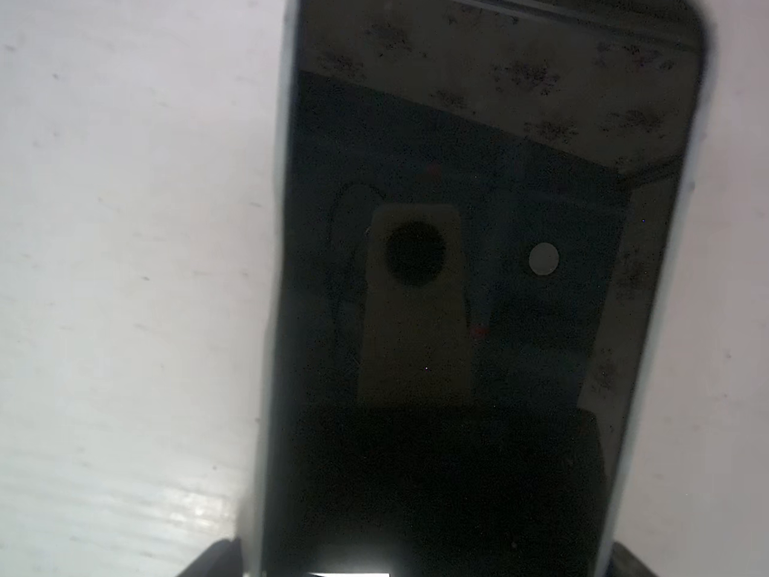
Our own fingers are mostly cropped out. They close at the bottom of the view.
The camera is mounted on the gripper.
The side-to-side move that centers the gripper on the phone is 0.4in right.
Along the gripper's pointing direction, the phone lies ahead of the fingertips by 0.4in.
